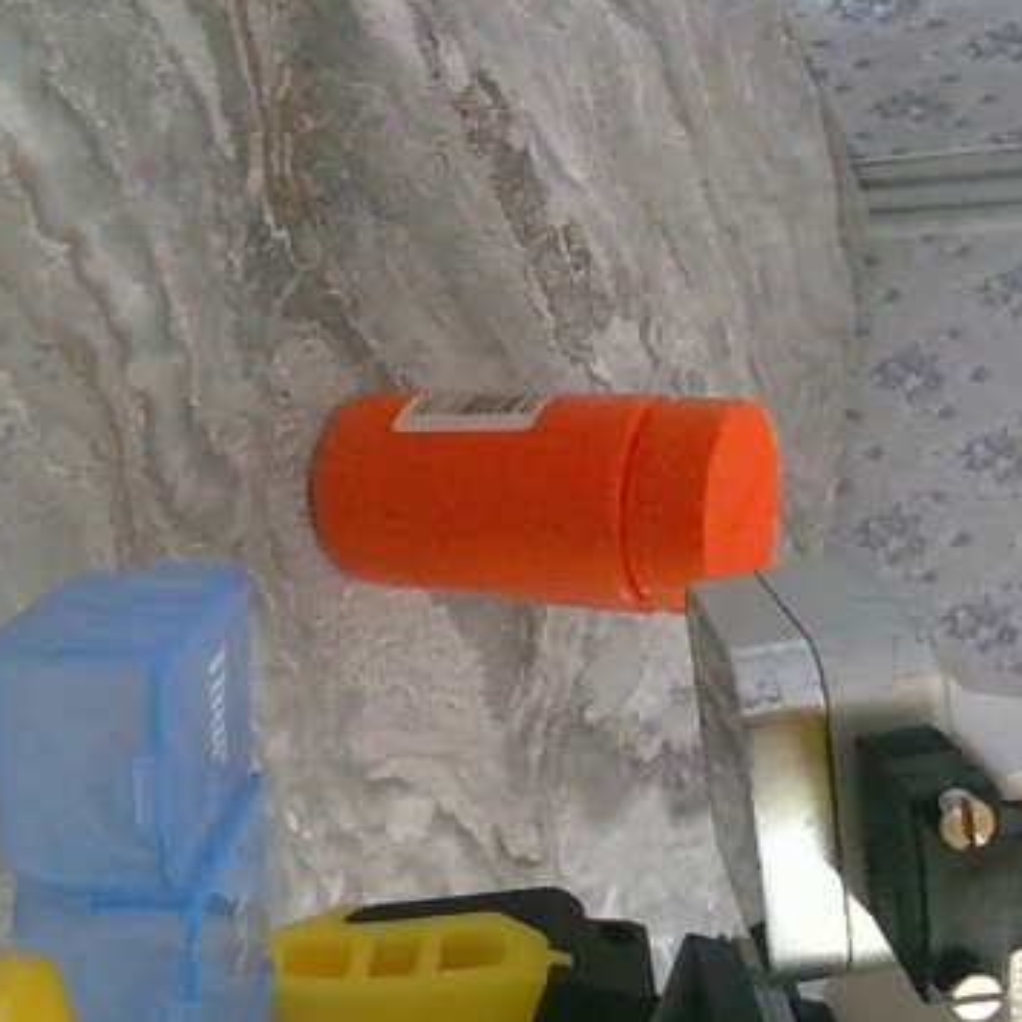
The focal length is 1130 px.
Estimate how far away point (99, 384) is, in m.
0.232
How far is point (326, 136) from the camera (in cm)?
28.7
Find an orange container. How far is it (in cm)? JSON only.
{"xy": [539, 493], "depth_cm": 26.0}
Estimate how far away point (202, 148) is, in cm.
25.1
